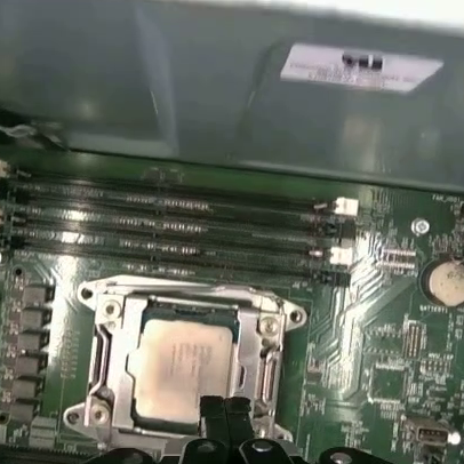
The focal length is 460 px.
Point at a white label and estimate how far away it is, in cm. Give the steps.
Pixel: (361, 69)
Edge pixels: (287, 60), (428, 76)
Size in the image = √((428 − 287)² + (76 − 60)²) = 142 px
True size ≈ 3.0 cm
Distance = focal length × true size ÷ size in the image = 460 × 3.0 ÷ 142 = 9.7 cm
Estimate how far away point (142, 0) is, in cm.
8.1
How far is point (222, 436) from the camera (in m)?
0.127
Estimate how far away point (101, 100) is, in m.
0.144
